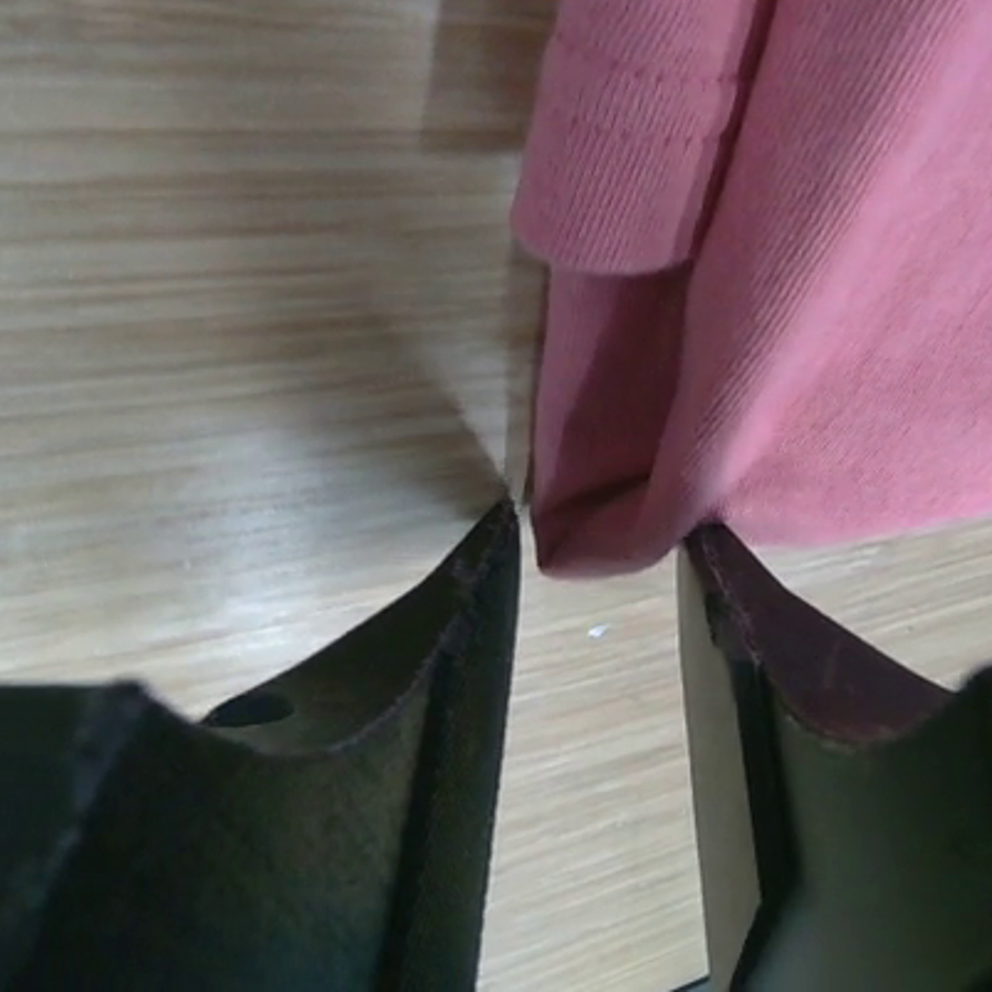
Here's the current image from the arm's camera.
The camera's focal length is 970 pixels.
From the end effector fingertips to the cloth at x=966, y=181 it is three inches.
